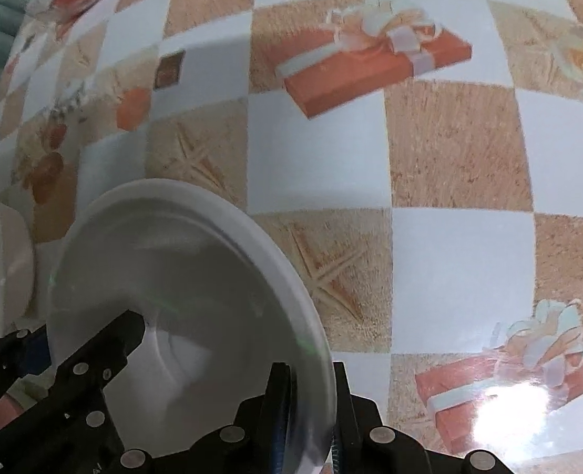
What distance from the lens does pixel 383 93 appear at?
0.362ft

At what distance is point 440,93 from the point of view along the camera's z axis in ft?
0.342

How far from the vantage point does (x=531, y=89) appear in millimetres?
93

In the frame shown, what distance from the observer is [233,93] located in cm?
12.7

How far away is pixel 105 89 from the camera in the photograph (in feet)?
0.500

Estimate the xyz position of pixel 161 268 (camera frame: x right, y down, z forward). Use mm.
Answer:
(-54, 12, 124)

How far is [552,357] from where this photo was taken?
8.5 cm

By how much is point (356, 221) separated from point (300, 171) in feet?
0.090

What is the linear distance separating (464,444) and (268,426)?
0.271ft

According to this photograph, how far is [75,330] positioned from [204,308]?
62 mm

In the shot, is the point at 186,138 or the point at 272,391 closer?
the point at 272,391

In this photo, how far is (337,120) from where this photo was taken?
114 mm

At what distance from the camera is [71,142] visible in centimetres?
15.8

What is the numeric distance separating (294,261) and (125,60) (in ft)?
0.510

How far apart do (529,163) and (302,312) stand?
0.099 metres

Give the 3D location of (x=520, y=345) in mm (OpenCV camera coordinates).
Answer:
(84, 37, 90)

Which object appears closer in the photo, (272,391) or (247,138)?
(272,391)

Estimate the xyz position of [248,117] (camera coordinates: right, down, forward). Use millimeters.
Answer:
(-18, -49, 124)

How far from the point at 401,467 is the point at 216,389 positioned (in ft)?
0.294

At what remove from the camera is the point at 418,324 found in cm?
10.2
